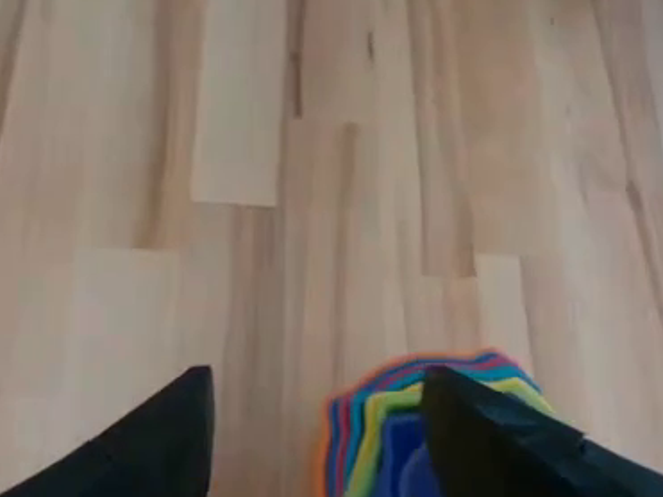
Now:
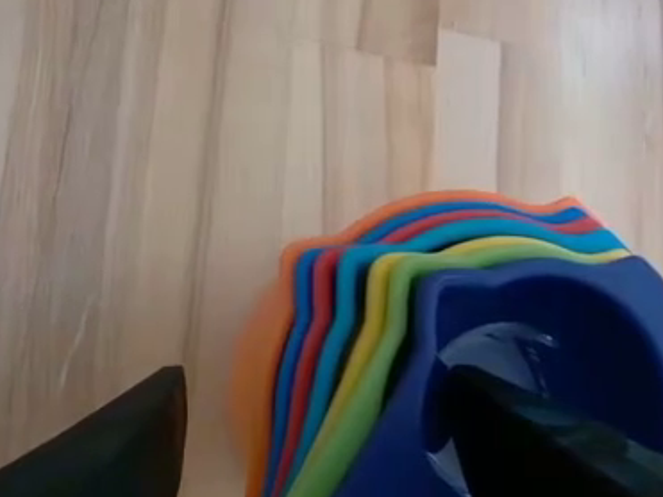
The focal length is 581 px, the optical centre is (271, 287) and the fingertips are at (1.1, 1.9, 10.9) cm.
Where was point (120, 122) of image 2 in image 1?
[286, 333]
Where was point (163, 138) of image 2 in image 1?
[310, 343]
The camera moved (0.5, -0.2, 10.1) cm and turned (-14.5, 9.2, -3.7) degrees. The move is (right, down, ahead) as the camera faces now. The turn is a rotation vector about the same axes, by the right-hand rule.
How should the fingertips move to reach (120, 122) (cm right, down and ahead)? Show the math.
Same point in image 1: (286, 333)
Lens distortion: small
Corrected for the turn = (286, 333) rotated by (14.5, -9.2, 3.7) degrees = (193, 182)
Shift in x = 193 - 120 = 73 px
Pixels from centre = 193 - 271 = -78 px
Depth = (focal length × move right - pixels from centre × move ahead) / shift = (581 × 0.5 - (-78) × 10.1) / 73 = (290.5 - (-787.8)) / 73 = 1078.3 / 73 = 14.8 cm
Right of the camera = (x - centre x) × depth / focal length = (120 - 271) × 14.8 / 581 = -3.8 cm
Down from the camera = (y - centre y) × depth / focal length = (122 - 287) × 14.8 / 581 = -4.2 cm
Offset = (right, down, depth) - fingertips = (-3.8, -4.2, 14.8) - (1.1, 1.9, 10.9) = (-4.9, -6.1, 3.9) cm
Between the fingers? no
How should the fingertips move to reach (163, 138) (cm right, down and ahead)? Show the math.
Same point in image 1: (310, 343)
Lens distortion: small
Corrected for the turn = (310, 343) rotated by (14.5, -9.2, 3.7) degrees = (217, 194)
Shift in y = 194 - 138 = 56 px
Pixels from centre = 194 - 287 = -93 px
Depth = (focal length × move down - pixels from centre × move ahead) / shift = (581 × (-0.2) - (-93) × 10.1) / 56 = (-116.2 - (-939.3)) / 56 = 823.1 / 56 = 14.7 cm
Right of the camera = (x - centre x) × depth / focal length = (163 - 271) × 14.7 / 581 = -2.7 cm
Down from the camera = (y - centre y) × depth / focal length = (138 - 287) × 14.7 / 581 = -3.8 cm
Offset = (right, down, depth) - fingertips = (-2.7, -3.8, 14.7) - (1.1, 1.9, 10.9) = (-3.8, -5.7, 3.8) cm
Between the fingers? no
